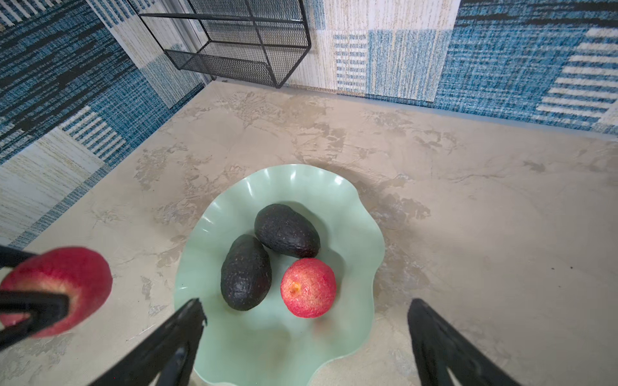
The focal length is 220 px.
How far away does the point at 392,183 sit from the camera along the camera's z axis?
1.050 feet

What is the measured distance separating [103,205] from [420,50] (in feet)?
2.149

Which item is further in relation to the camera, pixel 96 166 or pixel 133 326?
pixel 96 166

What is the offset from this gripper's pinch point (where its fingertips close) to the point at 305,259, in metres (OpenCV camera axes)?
(0.001, 0.020, 0.142)

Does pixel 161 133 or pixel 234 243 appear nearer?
pixel 234 243

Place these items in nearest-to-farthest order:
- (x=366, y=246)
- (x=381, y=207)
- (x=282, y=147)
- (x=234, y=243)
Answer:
(x=366, y=246)
(x=234, y=243)
(x=381, y=207)
(x=282, y=147)

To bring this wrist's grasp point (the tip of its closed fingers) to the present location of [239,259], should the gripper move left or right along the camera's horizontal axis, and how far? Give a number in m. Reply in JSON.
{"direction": "left", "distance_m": 0.073}

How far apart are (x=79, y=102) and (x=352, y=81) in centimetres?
59.8

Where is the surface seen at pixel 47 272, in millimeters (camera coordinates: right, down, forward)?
(-167, 50, 141)

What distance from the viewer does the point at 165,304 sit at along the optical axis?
0.971 ft

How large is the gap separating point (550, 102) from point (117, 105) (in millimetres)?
855

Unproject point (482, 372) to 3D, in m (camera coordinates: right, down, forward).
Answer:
(0.048, 0.046, 0.059)

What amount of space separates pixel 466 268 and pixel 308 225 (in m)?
0.182

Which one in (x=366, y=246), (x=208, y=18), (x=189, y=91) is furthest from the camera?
(x=189, y=91)

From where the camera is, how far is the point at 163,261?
335mm

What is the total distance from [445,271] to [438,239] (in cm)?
3.6

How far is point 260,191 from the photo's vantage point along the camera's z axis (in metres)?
0.310

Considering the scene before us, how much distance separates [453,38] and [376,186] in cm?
24.1

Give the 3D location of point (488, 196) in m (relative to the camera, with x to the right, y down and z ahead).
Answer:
(0.235, 0.008, 0.279)

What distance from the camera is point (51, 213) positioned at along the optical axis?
494 mm

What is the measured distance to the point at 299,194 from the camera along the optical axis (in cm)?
30.4

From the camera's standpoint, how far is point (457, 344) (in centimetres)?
6.8

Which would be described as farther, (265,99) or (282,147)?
(265,99)

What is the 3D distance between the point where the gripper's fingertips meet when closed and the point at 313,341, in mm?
138

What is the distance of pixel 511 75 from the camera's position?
32.3cm

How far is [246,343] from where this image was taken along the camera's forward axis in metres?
0.219

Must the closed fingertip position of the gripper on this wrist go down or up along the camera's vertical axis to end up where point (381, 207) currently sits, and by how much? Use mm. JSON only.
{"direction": "up", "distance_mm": 27}
